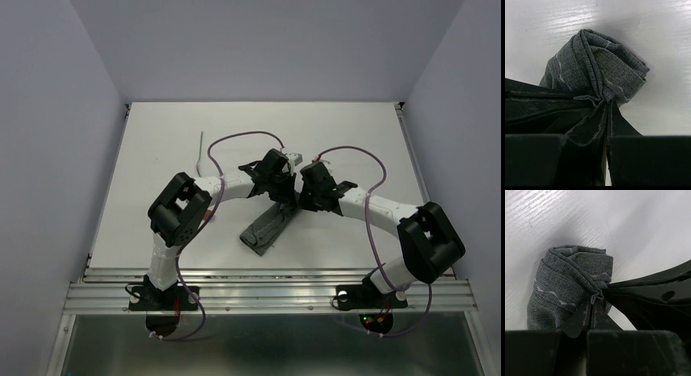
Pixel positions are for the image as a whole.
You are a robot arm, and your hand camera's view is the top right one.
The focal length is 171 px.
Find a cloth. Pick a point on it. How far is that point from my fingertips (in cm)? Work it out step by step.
Where the fingertips would meet: at (609, 105), depth ≈ 14.9 cm
Cloth: at (602, 69), depth ≈ 14.4 cm
Ahead = object depth - fingertip depth = 14.4 - 14.9 = -0.5 cm
Right of the fingertips ≈ -0.6 cm
Down from the fingertips ≈ -3.1 cm
Straight-line distance = sqrt(ahead^2 + right^2 + down^2) = sqrt((-0.5)^2 + (-0.6)^2 + (-3.1)^2) = 3.2 cm
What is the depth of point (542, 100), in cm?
10.9
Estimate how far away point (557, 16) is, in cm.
16.9
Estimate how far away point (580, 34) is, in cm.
14.2
